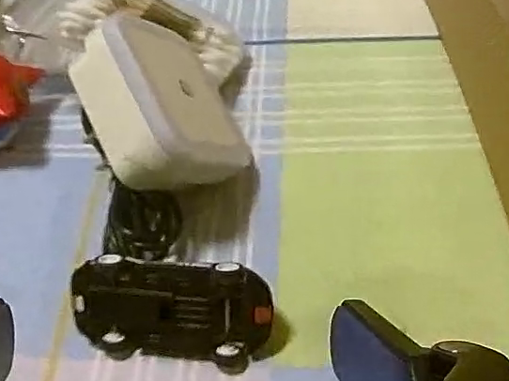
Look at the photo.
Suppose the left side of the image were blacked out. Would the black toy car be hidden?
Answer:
yes
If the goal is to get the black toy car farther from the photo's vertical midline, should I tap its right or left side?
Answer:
right
